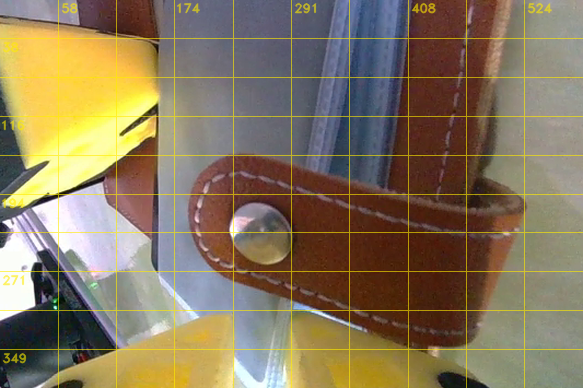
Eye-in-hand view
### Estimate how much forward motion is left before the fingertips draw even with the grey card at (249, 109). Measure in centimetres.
1.0 cm

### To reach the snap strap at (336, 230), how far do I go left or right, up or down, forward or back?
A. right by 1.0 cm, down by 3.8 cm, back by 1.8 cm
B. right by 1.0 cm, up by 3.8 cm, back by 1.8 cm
B. right by 1.0 cm, up by 3.8 cm, back by 1.8 cm

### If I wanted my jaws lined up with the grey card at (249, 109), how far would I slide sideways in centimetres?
left by 0.2 cm

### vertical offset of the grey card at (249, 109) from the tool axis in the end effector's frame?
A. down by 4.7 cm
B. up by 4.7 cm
B. up by 4.7 cm

